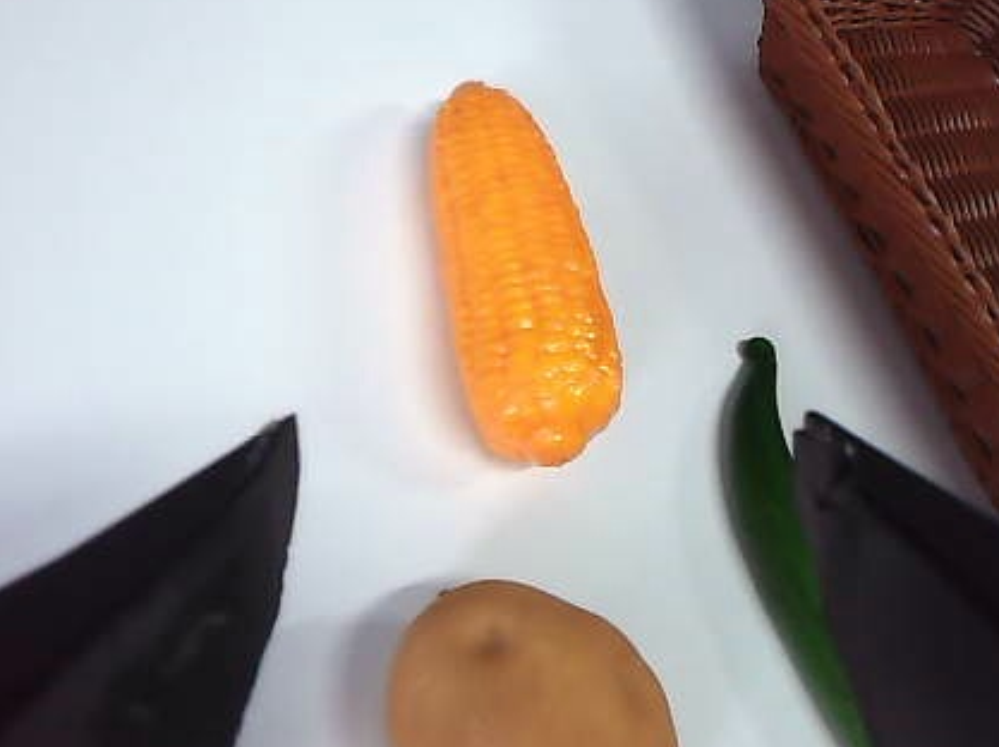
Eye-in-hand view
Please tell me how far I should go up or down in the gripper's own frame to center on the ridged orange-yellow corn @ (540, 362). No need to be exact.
Down 7 cm.
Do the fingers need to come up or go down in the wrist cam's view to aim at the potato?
Down.
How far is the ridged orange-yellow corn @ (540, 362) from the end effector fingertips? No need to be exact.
~17 cm.
